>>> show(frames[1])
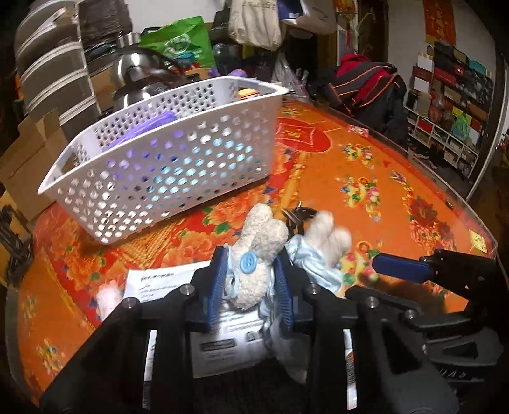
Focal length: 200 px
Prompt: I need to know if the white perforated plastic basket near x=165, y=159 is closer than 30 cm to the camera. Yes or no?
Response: Yes

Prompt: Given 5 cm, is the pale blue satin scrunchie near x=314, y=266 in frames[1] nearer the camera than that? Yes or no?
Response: No

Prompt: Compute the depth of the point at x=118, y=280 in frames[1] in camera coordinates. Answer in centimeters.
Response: 17.7 cm from the camera.

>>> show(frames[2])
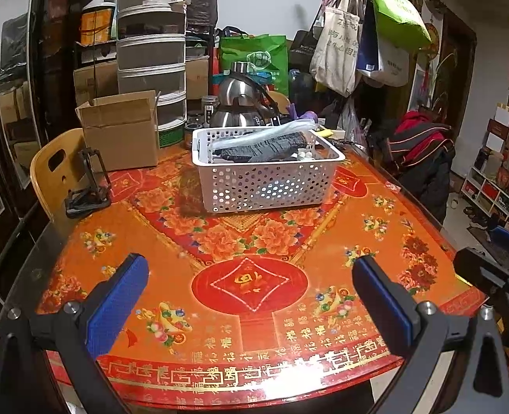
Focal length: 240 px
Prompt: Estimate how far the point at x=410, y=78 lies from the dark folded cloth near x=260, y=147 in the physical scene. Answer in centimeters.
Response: 219.2 cm or so.

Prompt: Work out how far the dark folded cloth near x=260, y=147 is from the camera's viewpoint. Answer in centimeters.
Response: The dark folded cloth near x=260, y=147 sits about 47.7 cm away.

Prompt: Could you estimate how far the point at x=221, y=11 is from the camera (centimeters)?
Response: The camera is 114.1 cm from the point at x=221, y=11.

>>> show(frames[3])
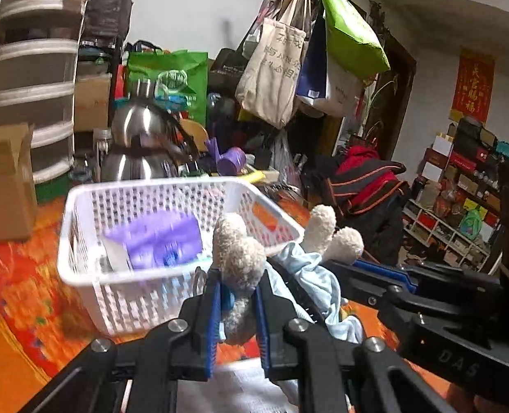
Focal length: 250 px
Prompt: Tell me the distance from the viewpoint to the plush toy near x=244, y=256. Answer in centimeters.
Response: 10.4 cm or so.

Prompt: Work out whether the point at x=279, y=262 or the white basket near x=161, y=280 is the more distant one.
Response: The white basket near x=161, y=280.

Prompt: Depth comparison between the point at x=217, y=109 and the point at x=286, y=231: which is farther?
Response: the point at x=217, y=109

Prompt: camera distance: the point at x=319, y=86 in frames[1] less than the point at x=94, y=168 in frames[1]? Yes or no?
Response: No

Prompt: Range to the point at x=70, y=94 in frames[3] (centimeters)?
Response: Approximately 42.8 cm.

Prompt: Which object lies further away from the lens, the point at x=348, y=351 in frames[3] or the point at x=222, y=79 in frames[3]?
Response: I'd go with the point at x=222, y=79 in frames[3].

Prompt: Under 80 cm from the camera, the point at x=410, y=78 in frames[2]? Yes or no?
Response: No

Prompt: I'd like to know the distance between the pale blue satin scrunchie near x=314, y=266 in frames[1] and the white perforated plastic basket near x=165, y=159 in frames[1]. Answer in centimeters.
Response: approx 15.3 cm

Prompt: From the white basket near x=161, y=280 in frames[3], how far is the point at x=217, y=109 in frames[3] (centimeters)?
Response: roughly 109.5 cm

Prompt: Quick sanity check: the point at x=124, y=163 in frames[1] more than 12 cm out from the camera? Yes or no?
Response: Yes

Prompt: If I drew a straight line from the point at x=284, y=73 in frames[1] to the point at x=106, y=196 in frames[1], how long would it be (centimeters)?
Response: About 83.8 cm.

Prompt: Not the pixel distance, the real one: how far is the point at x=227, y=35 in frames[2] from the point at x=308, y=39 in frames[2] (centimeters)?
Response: My estimate is 53.2 cm.

